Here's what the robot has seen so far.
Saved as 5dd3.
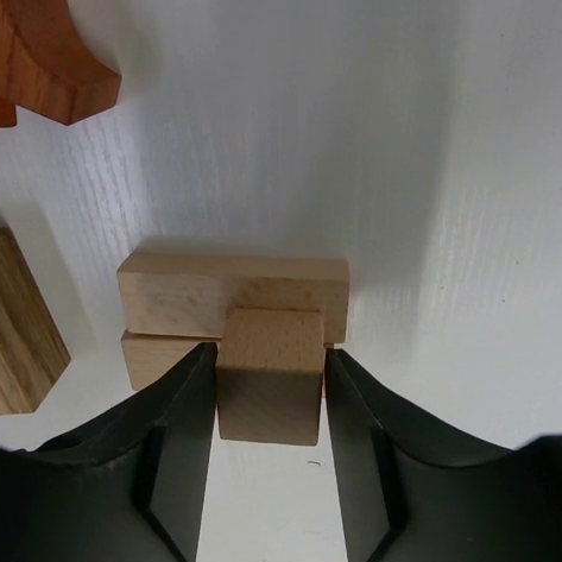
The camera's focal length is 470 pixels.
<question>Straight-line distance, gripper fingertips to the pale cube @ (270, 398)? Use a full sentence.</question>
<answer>Measured at the fingertips, my distance to the pale cube @ (270, 398) is 1.8 cm.</answer>
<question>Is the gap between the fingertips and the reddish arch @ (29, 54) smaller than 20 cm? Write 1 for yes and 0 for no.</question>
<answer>1</answer>
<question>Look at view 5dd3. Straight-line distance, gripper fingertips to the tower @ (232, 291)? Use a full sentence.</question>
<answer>The tower @ (232, 291) lies roughly 2.4 cm from the fingertips.</answer>
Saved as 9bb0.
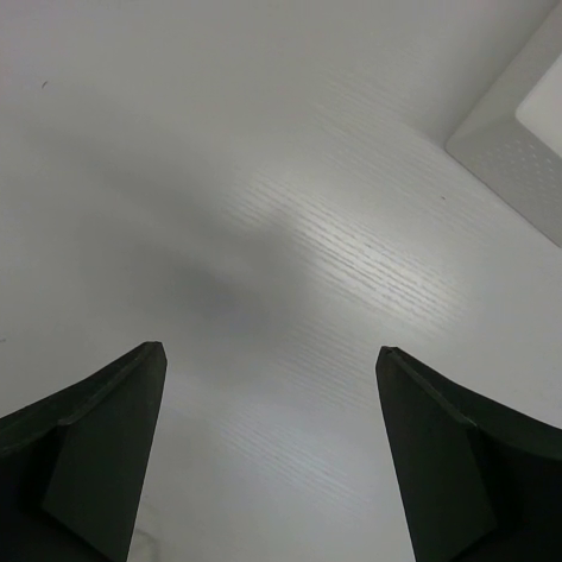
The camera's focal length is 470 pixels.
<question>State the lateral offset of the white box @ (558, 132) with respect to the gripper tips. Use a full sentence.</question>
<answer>Relative to the jaws, the side-to-side position of the white box @ (558, 132) is 20.6 cm right.</answer>
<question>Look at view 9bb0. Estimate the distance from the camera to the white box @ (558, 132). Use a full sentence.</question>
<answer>Relative to the camera, the white box @ (558, 132) sits at a depth of 32.8 cm.</answer>
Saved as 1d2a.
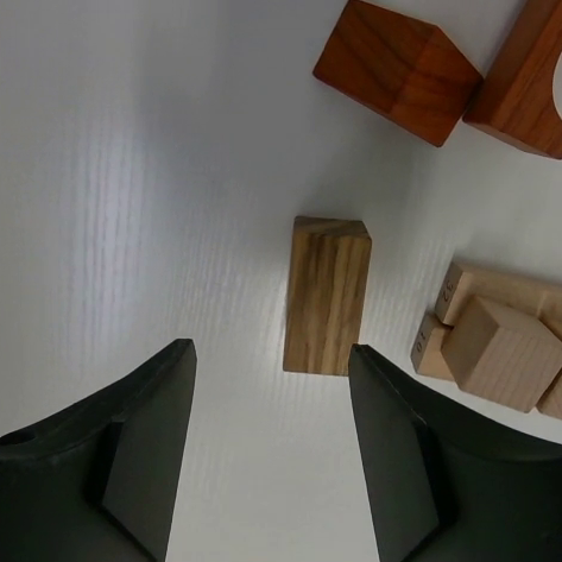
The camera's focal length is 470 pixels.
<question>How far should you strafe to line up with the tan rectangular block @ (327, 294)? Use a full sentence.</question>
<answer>Taken left-right from the claw, the tan rectangular block @ (327, 294) is located 2.3 cm right.</answer>
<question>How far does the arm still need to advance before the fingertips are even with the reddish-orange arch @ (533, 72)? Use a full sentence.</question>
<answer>The remaining forward travel before the fingers are even with the reddish-orange arch @ (533, 72) is 6.7 cm.</answer>
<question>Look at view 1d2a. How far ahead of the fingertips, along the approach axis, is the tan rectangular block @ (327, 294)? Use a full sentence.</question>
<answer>The forward distance from the fingertips along the gripper's axis to the tan rectangular block @ (327, 294) is 3.5 cm.</answer>
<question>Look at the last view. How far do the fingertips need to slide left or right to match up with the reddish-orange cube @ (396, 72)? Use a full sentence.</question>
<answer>Laterally, the reddish-orange cube @ (396, 72) lies away from the gripper tips by 4.4 cm right.</answer>
